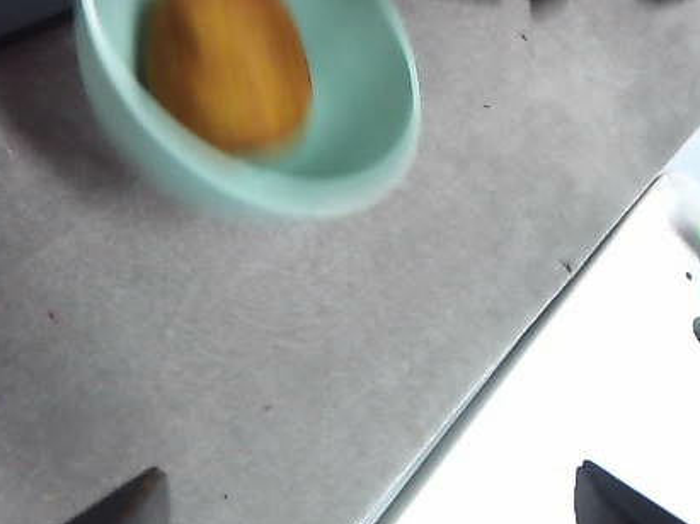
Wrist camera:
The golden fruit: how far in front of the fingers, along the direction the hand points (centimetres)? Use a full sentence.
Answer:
The fingertips would come level with the golden fruit after a forward move of 20.7 cm.
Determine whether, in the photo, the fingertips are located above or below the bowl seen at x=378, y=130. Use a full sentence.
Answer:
The fingertips appear below the bowl seen at x=378, y=130 in the photo.
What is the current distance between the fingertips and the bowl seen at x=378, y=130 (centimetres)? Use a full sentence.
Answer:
The separation between the fingertips and the bowl measures 23.3 cm.
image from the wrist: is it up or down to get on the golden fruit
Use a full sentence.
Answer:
In the camera picture, the jaws need to travel toward the golden fruit by going up.
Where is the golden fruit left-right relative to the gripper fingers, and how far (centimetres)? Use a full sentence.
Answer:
Measured left/right from the fingertips, the golden fruit sits 5.8 cm to the left.
